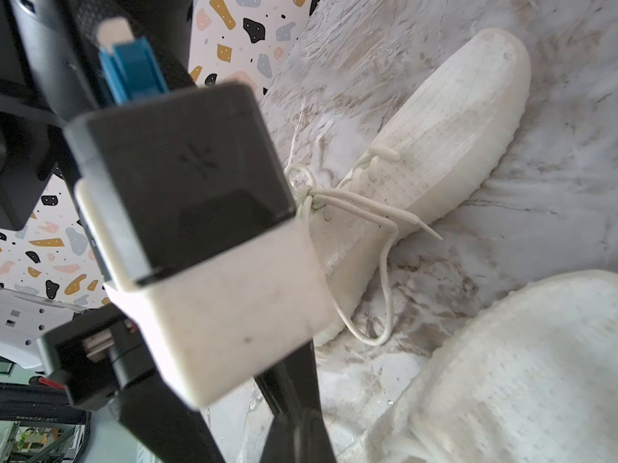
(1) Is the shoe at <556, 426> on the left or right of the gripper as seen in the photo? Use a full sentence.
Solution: For alignment with the shoe at <556, 426>, the direction of travel is right.
